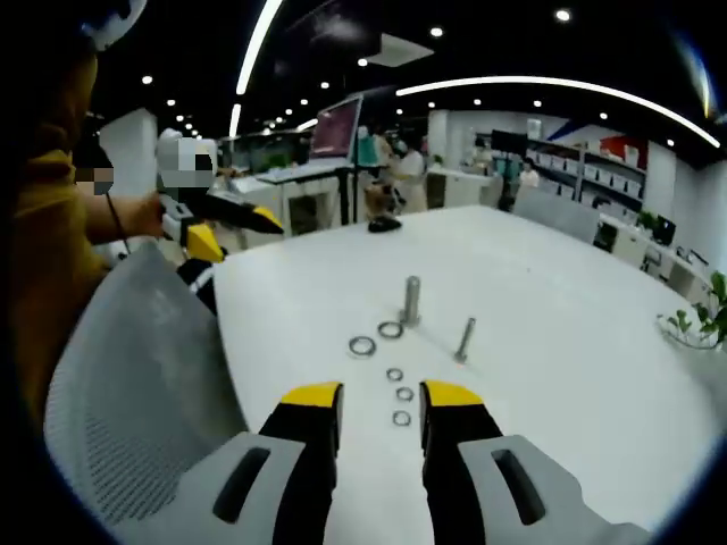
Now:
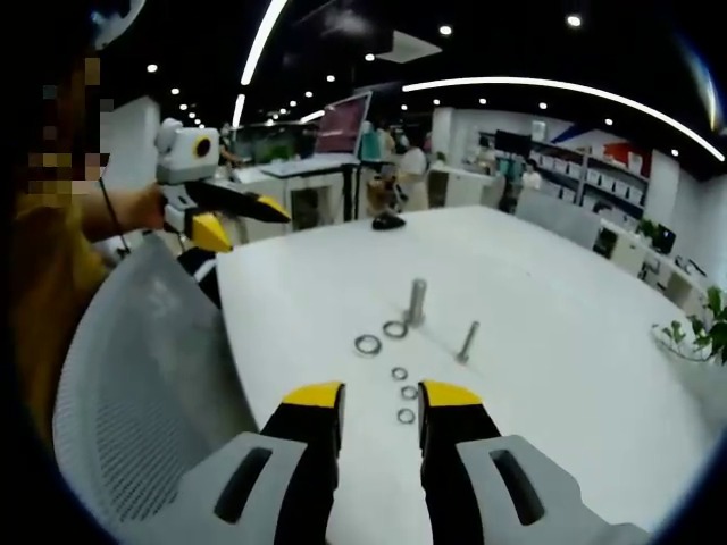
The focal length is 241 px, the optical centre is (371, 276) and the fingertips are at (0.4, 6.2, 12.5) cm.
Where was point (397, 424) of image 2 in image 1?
[393, 426]
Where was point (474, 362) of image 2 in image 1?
[472, 361]
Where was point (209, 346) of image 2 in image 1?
[206, 354]
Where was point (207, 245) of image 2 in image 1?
[202, 256]
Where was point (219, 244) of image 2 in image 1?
[213, 255]
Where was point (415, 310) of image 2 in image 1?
[410, 310]
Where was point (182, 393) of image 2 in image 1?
[180, 399]
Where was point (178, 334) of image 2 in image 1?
[178, 341]
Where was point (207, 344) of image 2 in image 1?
[204, 352]
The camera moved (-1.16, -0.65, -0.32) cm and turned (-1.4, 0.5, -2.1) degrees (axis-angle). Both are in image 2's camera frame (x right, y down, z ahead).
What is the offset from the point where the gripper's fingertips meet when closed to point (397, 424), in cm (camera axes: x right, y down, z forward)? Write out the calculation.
Match in image 1: (393, 426)
Lens distortion: too large to triangulate
Estimated depth ≈ 19.9 cm
Right of the camera ≈ 2.5 cm
Down from the camera ≈ 14.1 cm
Offset = (right, down, depth) - fingertips = (2.5, 14.1, 19.9) - (0.4, 6.2, 12.5) = (2.1, 7.9, 7.4) cm
Between the fingers? no
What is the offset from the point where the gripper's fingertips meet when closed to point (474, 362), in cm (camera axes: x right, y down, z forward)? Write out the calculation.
Match in image 1: (472, 361)
Lens distortion: too large to triangulate
Estimated depth ≈ 26.6 cm
Right of the camera ≈ 12.7 cm
Down from the camera ≈ 10.6 cm
Offset = (right, down, depth) - fingertips = (12.7, 10.6, 26.6) - (0.4, 6.2, 12.5) = (12.3, 4.4, 14.1) cm
Between the fingers? no
